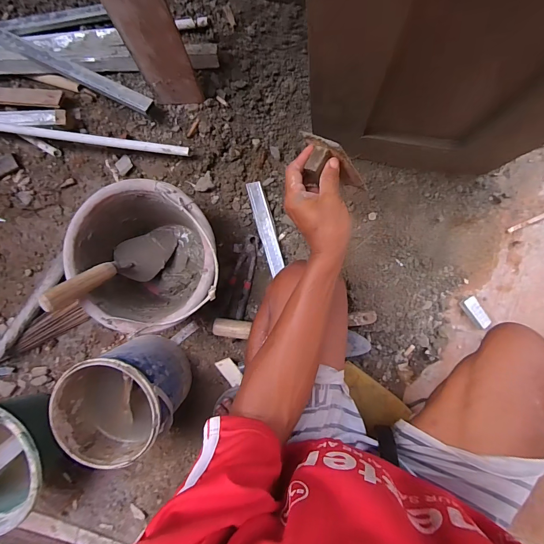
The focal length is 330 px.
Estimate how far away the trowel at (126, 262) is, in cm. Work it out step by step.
Opposite edges: (39, 298), (176, 247)
Real size ≈ 26.8 cm
Size in the image = √((176 − 39)² + (298 − 247)²) = 146 px
Distance from the camera = focal length × real size / size in the image = 330 × 26.8 / 146 = 60.6 cm
